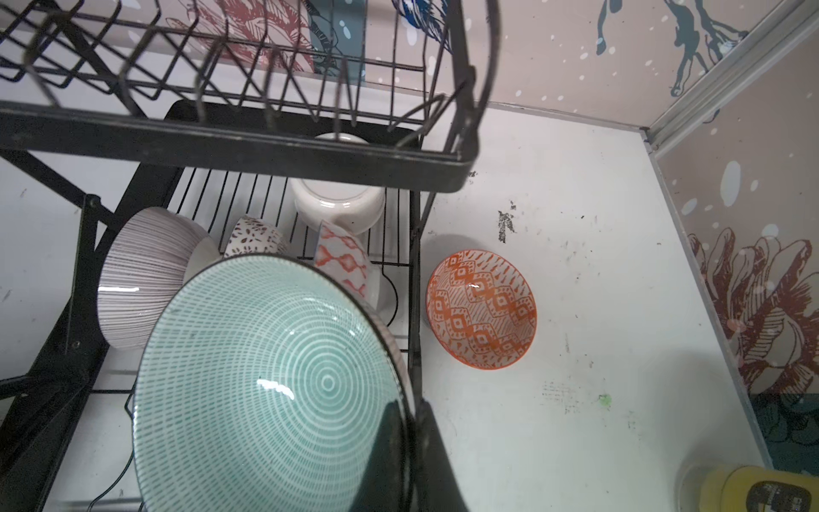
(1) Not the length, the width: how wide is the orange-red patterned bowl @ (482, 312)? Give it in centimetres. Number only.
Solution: 11.1
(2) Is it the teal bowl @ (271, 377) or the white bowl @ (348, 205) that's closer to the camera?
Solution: teal bowl
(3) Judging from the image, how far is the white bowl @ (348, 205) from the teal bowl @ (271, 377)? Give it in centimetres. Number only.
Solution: 18.7
